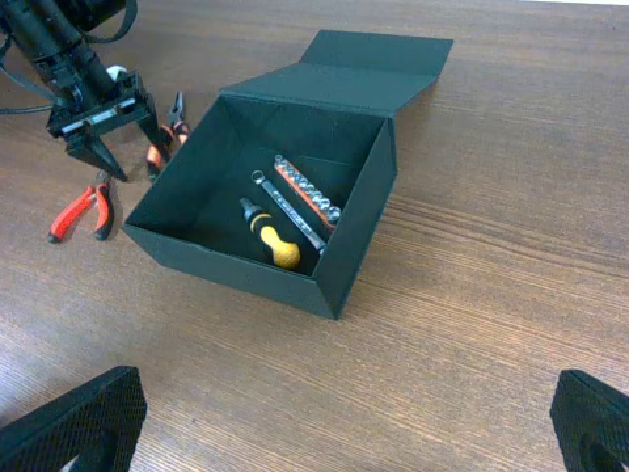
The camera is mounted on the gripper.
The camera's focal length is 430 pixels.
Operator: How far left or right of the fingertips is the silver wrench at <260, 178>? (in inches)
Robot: left by 4.0 in
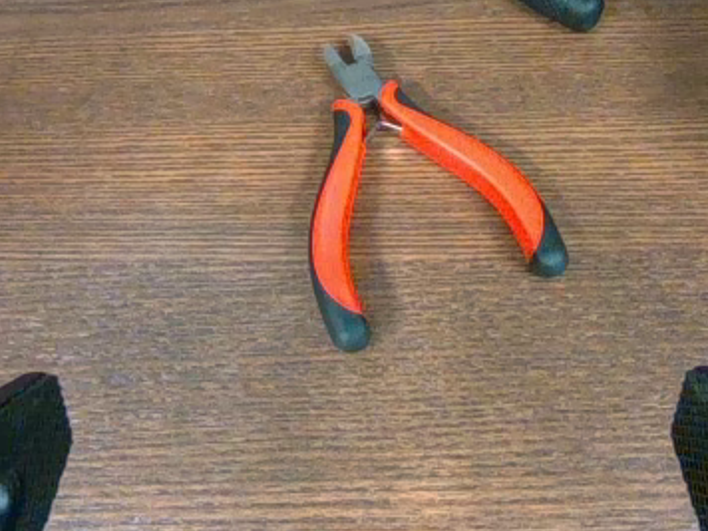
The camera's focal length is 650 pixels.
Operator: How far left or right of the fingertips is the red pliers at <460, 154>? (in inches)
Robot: right by 1.1 in
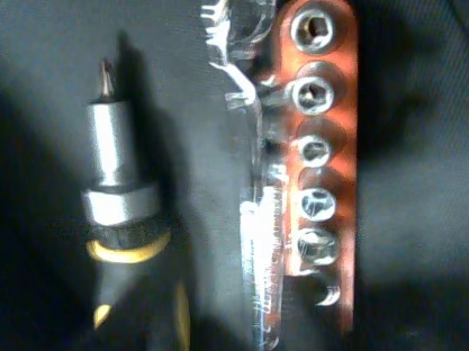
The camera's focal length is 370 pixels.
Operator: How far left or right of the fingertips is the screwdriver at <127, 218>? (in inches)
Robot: left by 1.1 in
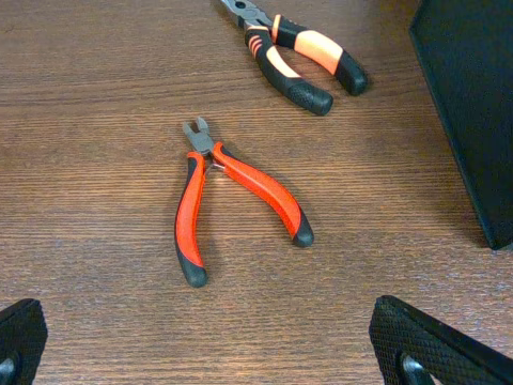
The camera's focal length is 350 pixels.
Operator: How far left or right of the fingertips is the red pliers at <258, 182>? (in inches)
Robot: right by 1.1 in
